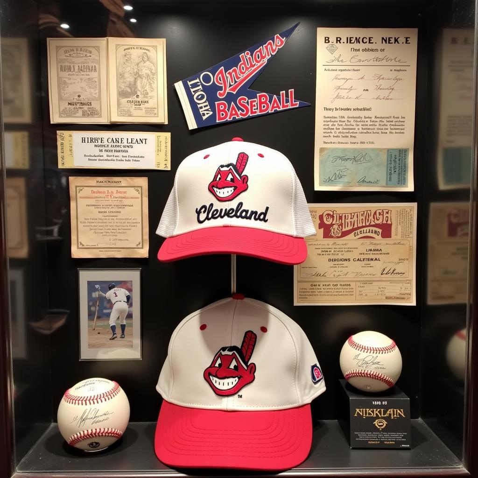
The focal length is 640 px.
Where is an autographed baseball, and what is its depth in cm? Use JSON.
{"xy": [94, 414], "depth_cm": 65.4}
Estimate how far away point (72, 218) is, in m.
0.73
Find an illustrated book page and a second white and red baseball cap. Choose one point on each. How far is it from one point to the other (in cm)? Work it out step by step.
Illustrated book page: pixel (78, 80), depth ~ 71.5 cm
Second white and red baseball cap: pixel (237, 389), depth ~ 66.7 cm
Difference in the image plane ~ 38.0 cm
Depth difference = 71.5 - 66.7 = 4.8 cm
Total distance = sqrt(difference in the image plane**2 + depth difference**2) = sqrt(38.0**2 + 4.8**2) = 38.3 cm
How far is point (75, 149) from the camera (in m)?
0.72
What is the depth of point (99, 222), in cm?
72.8
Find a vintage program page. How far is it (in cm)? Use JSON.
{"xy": [365, 109], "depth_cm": 72.2}
